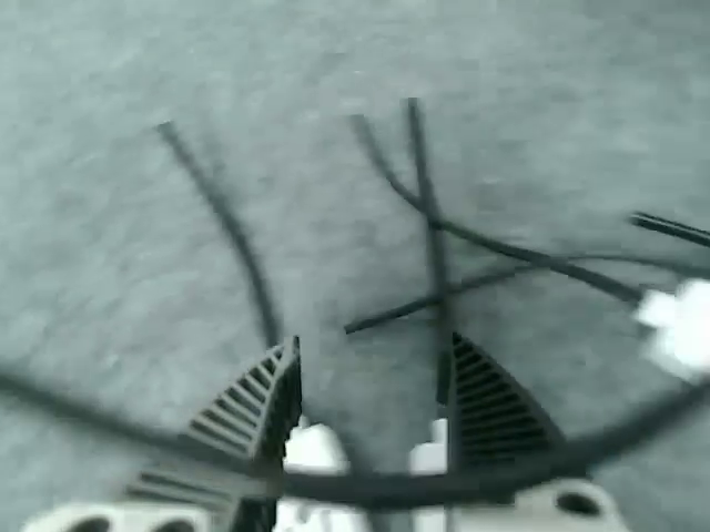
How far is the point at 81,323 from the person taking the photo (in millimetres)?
216

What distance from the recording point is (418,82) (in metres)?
0.225

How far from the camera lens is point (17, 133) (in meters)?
0.262

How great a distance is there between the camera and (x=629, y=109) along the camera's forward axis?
20.1cm

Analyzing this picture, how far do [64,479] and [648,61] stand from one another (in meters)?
0.288

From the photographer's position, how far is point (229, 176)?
0.227m

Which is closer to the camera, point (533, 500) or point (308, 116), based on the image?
point (533, 500)

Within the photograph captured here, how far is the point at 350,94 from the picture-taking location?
230 millimetres

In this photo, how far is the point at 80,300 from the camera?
0.720ft

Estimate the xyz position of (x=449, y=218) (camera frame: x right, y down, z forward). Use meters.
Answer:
(0.039, -0.020, 0.199)

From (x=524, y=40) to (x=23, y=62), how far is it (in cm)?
26.8

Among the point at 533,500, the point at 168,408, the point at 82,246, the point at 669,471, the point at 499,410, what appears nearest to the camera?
the point at 533,500

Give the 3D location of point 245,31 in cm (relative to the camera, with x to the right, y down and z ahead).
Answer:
(-5.5, -12.1, 25.7)

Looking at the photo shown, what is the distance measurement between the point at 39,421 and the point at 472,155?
0.682ft

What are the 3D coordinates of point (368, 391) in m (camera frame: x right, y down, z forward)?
(0.006, 0.045, 0.183)

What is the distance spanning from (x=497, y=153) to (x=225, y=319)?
13.0 centimetres

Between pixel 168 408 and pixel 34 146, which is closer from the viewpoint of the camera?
pixel 168 408

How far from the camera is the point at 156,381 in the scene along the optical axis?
0.200 m

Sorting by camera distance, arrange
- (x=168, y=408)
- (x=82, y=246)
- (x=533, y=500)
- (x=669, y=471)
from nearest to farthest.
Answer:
(x=533, y=500)
(x=669, y=471)
(x=168, y=408)
(x=82, y=246)

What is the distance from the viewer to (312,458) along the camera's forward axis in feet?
0.529

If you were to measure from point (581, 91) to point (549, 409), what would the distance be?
13.0cm

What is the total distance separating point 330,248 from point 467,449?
0.418ft

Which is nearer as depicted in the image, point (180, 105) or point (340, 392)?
point (340, 392)
